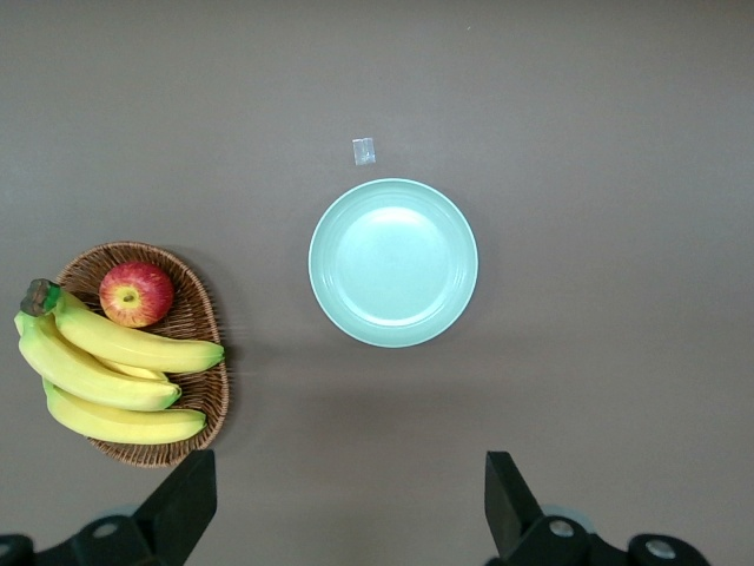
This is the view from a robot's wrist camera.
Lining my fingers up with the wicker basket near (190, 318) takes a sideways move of 22 cm to the left.
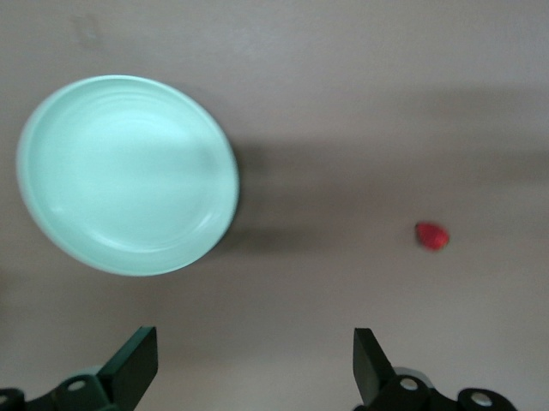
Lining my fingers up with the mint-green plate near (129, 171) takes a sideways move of 14 cm to the left.
